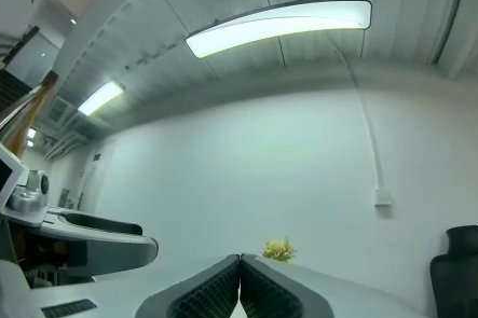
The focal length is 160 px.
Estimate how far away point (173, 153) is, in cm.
147.6
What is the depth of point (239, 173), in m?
1.15
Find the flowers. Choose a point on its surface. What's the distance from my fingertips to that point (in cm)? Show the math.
Where the fingertips would meet: pixel (232, 244), depth ≈ 10.7 cm
Flowers: pixel (277, 248), depth ≈ 62.4 cm
Forward = object depth - fingertip depth = 62.4 - 10.7 = 51.7 cm
Right of the fingertips ≈ 15.1 cm
Down from the fingertips ≈ 28.0 cm
Straight-line distance = √(forward² + right² + down²) = √(51.7² + 15.1² + 28.0²) = 60.7 cm
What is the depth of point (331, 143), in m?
1.00
